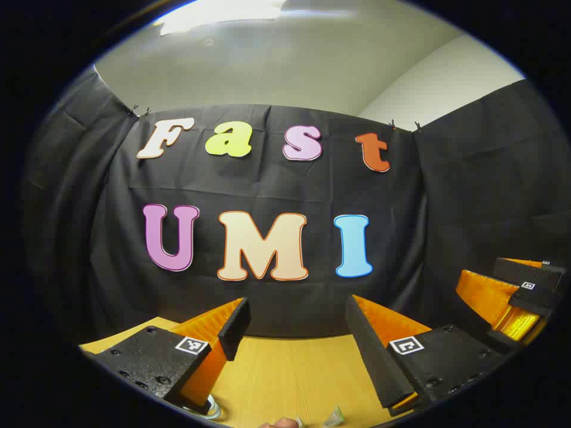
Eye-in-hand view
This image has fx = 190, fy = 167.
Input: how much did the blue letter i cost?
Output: can't tell from the photo
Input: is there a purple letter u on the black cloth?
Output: yes, there is
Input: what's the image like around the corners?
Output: the corners are dark because of the wide fisheye-style view.
Input: how much further back is the black cloth wall at pixel <300, 190> compared to the spot at pixel <187, 231>
(Unit: cm) Number only.
Output: 11.3
Input: the spot at pixel <228, 296> or the spot at pixel <329, 81> nearer to camera
Output: spot at pixel <228, 296>
